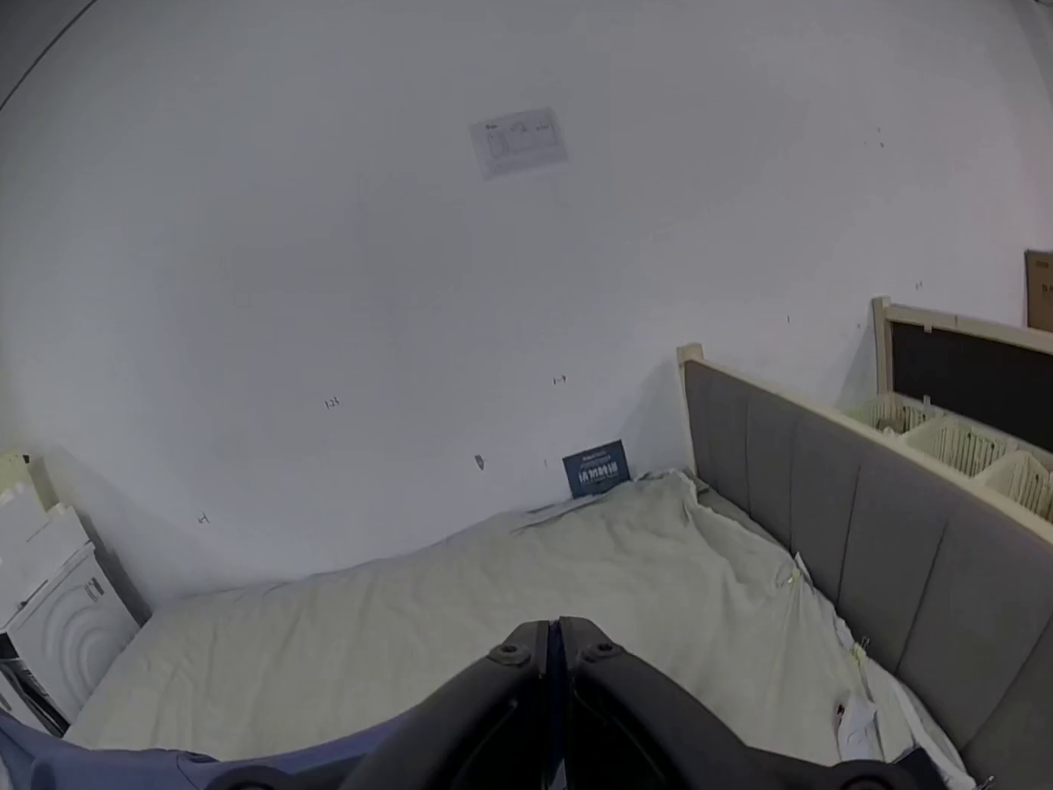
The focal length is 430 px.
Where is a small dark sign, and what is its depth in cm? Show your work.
Pixel: (594, 471)
Endpoints: (568, 478), (626, 462)
Apparent size = √((626 − 568)² + (478 − 462)²) = 60 px
True size ≈ 17.7 cm
Distance = focal length × true size / apparent size = 430 × 17.7 / 60 = 126.8 cm
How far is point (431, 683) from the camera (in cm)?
66.7
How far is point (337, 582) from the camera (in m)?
1.059
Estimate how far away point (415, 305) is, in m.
1.010
